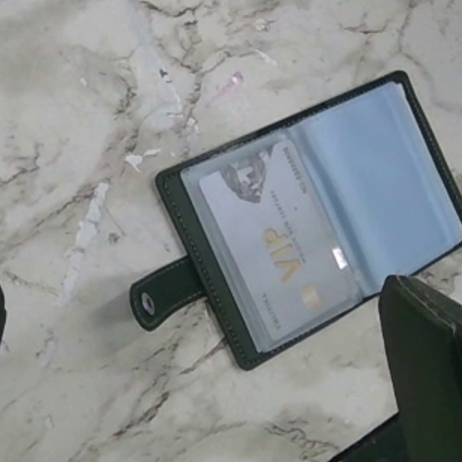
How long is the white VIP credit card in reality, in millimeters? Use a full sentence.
Lengthwise, the white VIP credit card comes in at around 88 mm.

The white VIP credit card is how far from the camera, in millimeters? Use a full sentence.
As far as I can tell, the white VIP credit card is 318 mm from the camera.

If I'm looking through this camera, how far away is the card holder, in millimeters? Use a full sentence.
The z-distance from the camera to the card holder is 327 mm.

